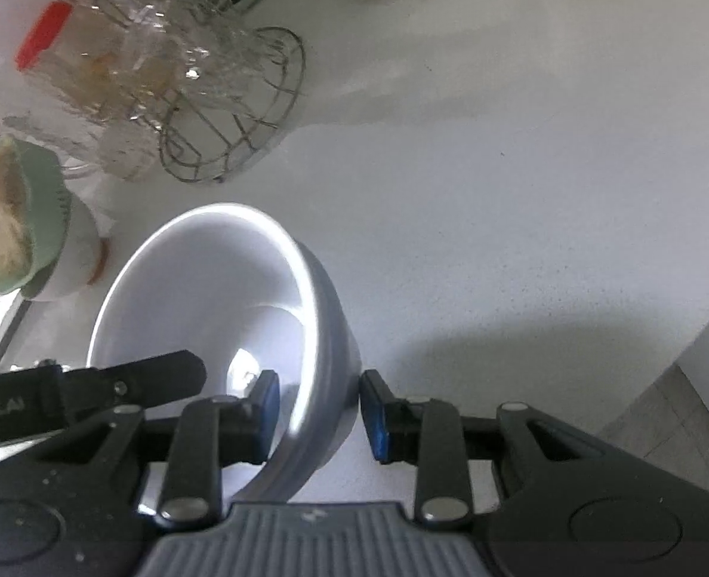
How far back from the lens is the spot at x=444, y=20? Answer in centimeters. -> approx. 27.3 cm
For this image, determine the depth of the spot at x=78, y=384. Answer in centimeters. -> approx. 11.4 cm
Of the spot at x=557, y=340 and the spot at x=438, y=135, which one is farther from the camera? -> the spot at x=438, y=135
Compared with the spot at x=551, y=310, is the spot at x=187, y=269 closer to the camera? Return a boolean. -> true
